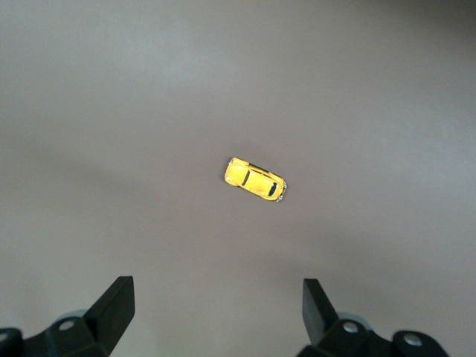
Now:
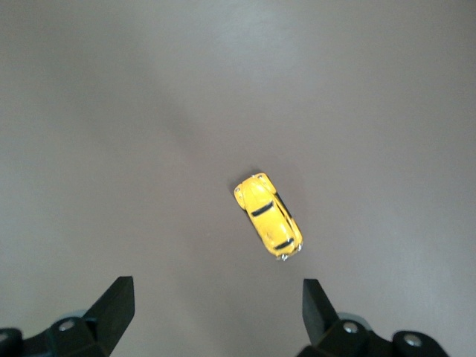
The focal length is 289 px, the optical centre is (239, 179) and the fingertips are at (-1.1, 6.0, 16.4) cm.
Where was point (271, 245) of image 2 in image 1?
[264, 195]
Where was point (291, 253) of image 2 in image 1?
[282, 192]
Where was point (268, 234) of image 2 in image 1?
[258, 189]
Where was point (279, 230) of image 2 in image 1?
[263, 183]
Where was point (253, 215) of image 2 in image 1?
[243, 184]
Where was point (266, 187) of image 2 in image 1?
[241, 165]
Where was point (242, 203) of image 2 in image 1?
[233, 182]
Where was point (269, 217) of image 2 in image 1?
[252, 179]
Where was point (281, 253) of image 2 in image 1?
[276, 196]
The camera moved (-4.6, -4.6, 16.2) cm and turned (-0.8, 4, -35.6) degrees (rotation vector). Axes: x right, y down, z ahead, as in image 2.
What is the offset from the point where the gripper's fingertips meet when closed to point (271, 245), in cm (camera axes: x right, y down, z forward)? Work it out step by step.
Match in image 1: (264, 195)
Lens distortion: small
Without the rotation = (264, 195) rotated by (0.8, -4, 35.6) degrees = (232, 197)
Shift in y = 197 - 245 = -48 px
Pixels from centre = 197 - 179 = 18 px
Depth = (focal length * move down - pixels from centre * move ahead) / shift = (289 * (-4.6) - 18 * 16.2) / (-48) = (-1329.4 - 291.6) / (-48) = -1621 / (-48) = 33.8 cm
Right of the camera = (x - centre x) * depth / focal length = (271 - 239) * 33.8 / 289 = 3.7 cm
Down from the camera = (y - centre y) * depth / focal length = (245 - 179) * 33.8 / 289 = 7.7 cm
From the fingertips = (right, down, depth) - fingertips = (3.7, 7.7, 33.8) - (-1.1, 6.0, 16.4) = (4.8, 1.7, 17.4) cm
Is that point where the fingertips would close? no
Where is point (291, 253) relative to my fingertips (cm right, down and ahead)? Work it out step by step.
Match in image 1: (282, 192)
Lens distortion: small
Without the rotation = (282, 192) rotated by (0.8, -4, 35.6) degrees = (249, 205)
Shift in y = 205 - 253 = -48 px
Pixels from centre = 205 - 179 = 26 px
Depth = (focal length * move down - pixels from centre * move ahead) / shift = (289 * (-4.6) - 26 * 16.2) / (-48) = (-1329.4 - 421.2) / (-48) = -1750.6 / (-48) = 36.5 cm
Right of the camera = (x - centre x) * depth / focal length = (291 - 239) * 36.5 / 289 = 6.6 cm
Down from the camera = (y - centre y) * depth / focal length = (253 - 179) * 36.5 / 289 = 9.3 cm
From the fingertips = (right, down, depth) - fingertips = (6.6, 9.3, 36.5) - (-1.1, 6.0, 16.4) = (7.7, 3.3, 20.1) cm
Is that point where the fingertips would close? no
